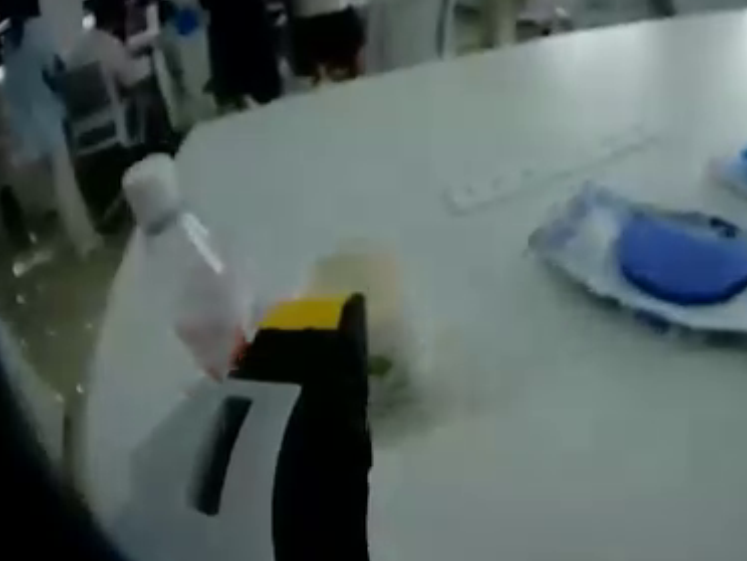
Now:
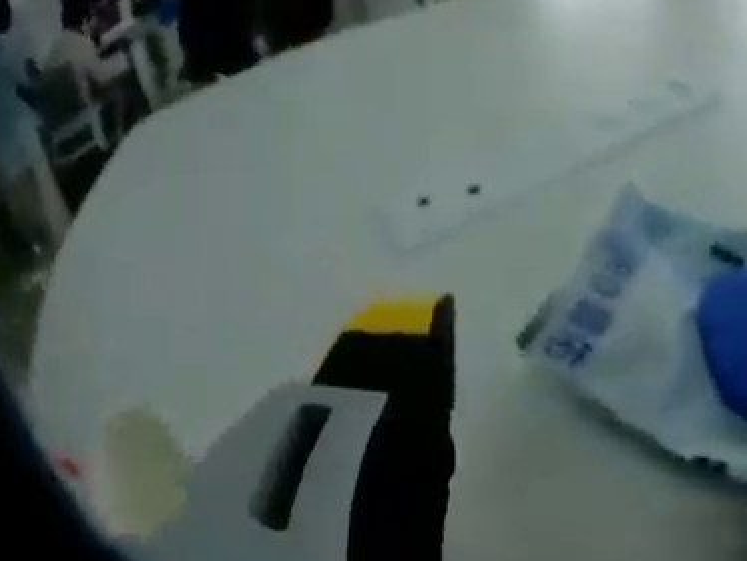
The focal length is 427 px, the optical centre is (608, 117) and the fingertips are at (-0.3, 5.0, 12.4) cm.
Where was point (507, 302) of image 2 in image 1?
[518, 231]
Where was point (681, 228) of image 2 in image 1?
[615, 200]
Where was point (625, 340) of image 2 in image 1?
[581, 245]
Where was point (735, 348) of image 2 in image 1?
[634, 253]
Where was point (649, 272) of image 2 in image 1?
[595, 217]
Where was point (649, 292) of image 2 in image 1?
[595, 226]
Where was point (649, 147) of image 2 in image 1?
[612, 166]
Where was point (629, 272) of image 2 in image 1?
[585, 216]
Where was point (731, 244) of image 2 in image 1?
[644, 211]
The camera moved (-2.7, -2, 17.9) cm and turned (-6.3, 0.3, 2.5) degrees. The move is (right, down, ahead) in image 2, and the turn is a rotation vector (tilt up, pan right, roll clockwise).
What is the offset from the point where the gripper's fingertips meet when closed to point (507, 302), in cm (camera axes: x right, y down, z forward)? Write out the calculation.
In image 1: (518, 231)
Lens distortion: significant, but it mostly cancels in the depth
With the camera's turn undone = (518, 231) rotated by (6.3, -0.3, -2.5) degrees = (522, 186)
Shift in y = 186 - 302 = -116 px
Pixels from centre = 186 - 117 = 69 px
Depth = (focal length * move down - pixels from centre * move ahead) / shift = (427 * (-2) - 69 * 17.9) / (-116) = (-854 - 1235.1) / (-116) = -2089.1 / (-116) = 18.0 cm
Right of the camera ≈ -4.7 cm
Down from the camera ≈ 8.6 cm
Offset = (right, down, depth) - fingertips = (-4.7, 8.6, 18.0) - (-0.3, 5.0, 12.4) = (-4.4, 3.6, 5.6) cm
Would the fingertips close on that exact spot? no
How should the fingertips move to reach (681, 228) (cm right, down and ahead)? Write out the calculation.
In image 1: (615, 200)
Lens distortion: small
With the camera's turn undone = (615, 200) rotated by (6.3, -0.3, -2.5) degrees = (615, 152)
Shift in y = 152 - 228 = -76 px
Pixels from centre = 152 - 117 = 35 px
Depth = (focal length * move down - pixels from centre * move ahead) / shift = (427 * (-2) - 35 * 17.9) / (-76) = (-854 - 626.5) / (-76) = -1480.5 / (-76) = 19.5 cm
Right of the camera ≈ 3.5 cm
Down from the camera ≈ 5.2 cm
Offset = (right, down, depth) - fingertips = (3.5, 5.2, 19.5) - (-0.3, 5.0, 12.4) = (3.8, 0.2, 7.1) cm
Would the fingertips close on that exact spot? no
